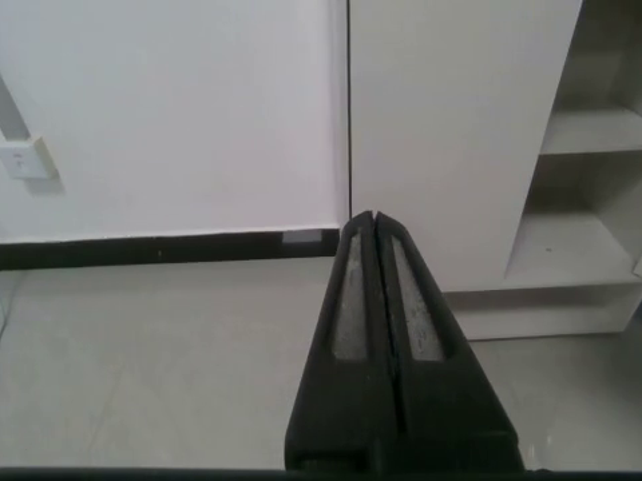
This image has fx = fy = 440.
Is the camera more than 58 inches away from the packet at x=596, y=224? I can't spot any packet.
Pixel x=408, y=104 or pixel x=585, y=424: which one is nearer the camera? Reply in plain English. Pixel x=408, y=104 is closer.
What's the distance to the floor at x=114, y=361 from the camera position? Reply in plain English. It's 29.3 inches away.
